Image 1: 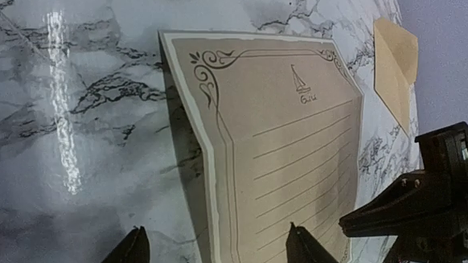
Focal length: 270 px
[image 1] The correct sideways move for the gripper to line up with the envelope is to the right.
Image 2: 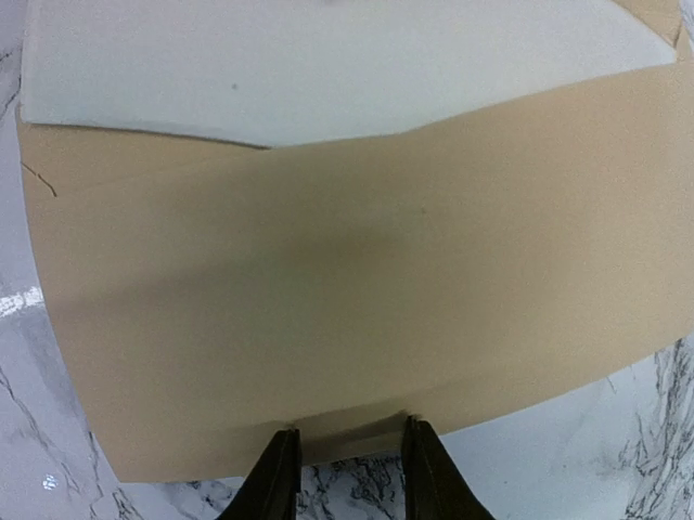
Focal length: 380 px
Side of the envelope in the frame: right.
